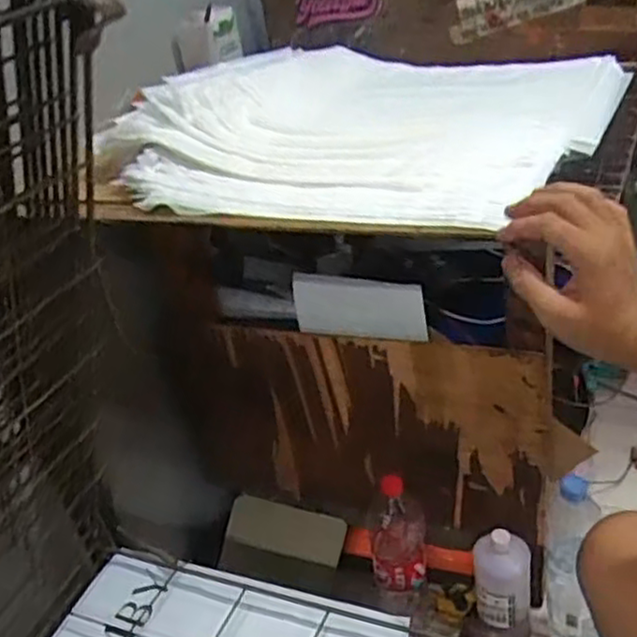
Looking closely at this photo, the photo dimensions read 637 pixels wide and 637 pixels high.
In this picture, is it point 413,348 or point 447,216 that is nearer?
point 447,216

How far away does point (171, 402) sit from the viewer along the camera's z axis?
1129 millimetres

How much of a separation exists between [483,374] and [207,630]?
45.0 cm

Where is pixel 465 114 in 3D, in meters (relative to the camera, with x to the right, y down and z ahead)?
(0.180, -0.248, 0.881)

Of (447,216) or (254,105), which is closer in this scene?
(447,216)

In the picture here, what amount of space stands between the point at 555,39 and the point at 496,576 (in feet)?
2.499

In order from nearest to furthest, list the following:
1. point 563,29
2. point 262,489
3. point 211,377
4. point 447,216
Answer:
point 447,216 → point 563,29 → point 211,377 → point 262,489

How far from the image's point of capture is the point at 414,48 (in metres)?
1.101

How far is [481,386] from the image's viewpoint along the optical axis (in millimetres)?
914

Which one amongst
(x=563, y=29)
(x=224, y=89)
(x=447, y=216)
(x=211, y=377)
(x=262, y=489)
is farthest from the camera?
(x=262, y=489)

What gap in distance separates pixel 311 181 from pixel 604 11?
0.495 m

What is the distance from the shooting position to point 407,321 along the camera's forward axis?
976 mm

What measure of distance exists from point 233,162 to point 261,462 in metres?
0.562

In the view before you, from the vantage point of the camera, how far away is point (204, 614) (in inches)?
31.84

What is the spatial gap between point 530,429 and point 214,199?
502 millimetres

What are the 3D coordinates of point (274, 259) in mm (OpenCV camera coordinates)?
(-68, -93, 1143)

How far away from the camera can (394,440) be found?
1.037 metres

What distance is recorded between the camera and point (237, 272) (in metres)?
1.180

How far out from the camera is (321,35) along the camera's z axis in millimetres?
1148

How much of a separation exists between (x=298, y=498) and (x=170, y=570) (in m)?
0.359

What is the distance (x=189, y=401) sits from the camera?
112.6cm

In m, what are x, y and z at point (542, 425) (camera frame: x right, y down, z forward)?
(0.294, 0.141, 0.921)

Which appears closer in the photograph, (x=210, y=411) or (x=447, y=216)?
(x=447, y=216)
